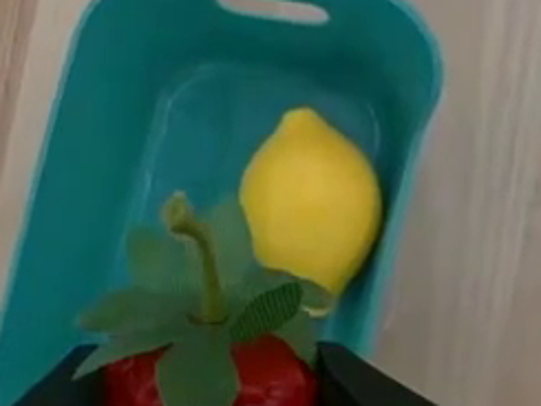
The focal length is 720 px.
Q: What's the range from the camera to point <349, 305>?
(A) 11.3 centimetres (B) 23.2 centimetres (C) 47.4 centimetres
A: (B) 23.2 centimetres
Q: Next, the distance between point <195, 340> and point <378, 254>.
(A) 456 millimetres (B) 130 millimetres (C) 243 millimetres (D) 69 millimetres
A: (B) 130 millimetres
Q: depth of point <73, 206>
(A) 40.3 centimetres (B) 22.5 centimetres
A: (B) 22.5 centimetres
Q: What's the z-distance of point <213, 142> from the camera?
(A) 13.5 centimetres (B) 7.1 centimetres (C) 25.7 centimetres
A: (C) 25.7 centimetres
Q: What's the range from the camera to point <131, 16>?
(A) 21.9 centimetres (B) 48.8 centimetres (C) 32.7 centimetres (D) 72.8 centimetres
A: (A) 21.9 centimetres
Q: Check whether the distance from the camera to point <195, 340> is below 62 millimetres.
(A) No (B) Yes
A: (A) No
